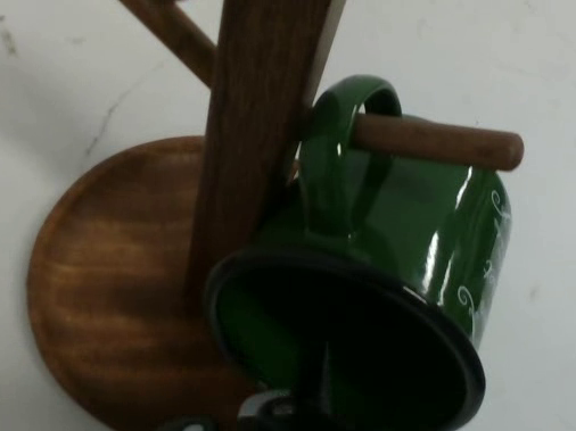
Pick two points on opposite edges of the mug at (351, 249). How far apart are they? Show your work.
Real span ≈ 6.8 cm
Edges: (278, 204), (482, 330)
Span in the image = sqrt((482 - 278)^2 + (330 - 204)^2) = 240 px
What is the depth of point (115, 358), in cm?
25.9
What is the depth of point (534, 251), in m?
0.372
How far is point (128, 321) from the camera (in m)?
0.266
